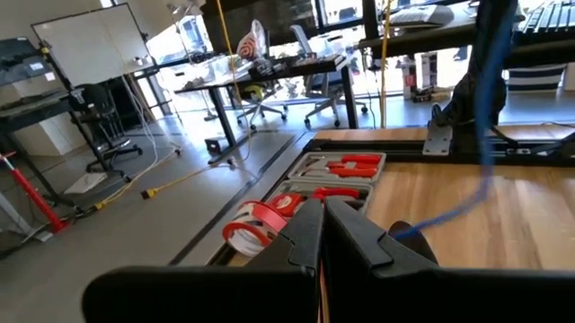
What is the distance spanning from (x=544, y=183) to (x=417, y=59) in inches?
125.68

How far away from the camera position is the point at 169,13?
4.289 metres

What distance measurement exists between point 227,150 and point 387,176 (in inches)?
116.62

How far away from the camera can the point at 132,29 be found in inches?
170.53

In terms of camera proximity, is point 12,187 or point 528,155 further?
point 12,187

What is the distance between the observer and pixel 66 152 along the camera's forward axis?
13.754 ft

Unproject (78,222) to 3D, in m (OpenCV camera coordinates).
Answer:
(-2.027, 0.562, 2.753)

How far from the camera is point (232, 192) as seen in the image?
2584 millimetres

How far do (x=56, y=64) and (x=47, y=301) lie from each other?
235.2cm

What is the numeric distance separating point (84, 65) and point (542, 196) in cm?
458.4

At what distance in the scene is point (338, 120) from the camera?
3.359 meters

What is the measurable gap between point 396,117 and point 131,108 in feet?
13.903

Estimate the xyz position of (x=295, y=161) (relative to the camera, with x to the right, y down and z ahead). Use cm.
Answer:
(1.4, -0.9, 78.3)

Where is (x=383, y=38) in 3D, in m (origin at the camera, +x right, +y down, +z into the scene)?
(0.333, -0.452, 1.031)

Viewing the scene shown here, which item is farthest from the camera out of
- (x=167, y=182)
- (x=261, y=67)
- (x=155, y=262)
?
(x=167, y=182)

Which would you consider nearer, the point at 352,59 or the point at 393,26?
the point at 393,26

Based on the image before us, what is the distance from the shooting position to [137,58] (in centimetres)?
436.5

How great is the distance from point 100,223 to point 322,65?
2398 mm

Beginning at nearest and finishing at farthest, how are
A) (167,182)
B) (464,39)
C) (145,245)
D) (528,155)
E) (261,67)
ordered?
(528,155), (464,39), (145,245), (261,67), (167,182)

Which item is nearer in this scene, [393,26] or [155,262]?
[393,26]

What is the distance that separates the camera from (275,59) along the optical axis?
2592mm

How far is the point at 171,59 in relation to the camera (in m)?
4.554

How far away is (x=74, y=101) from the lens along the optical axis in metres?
3.096
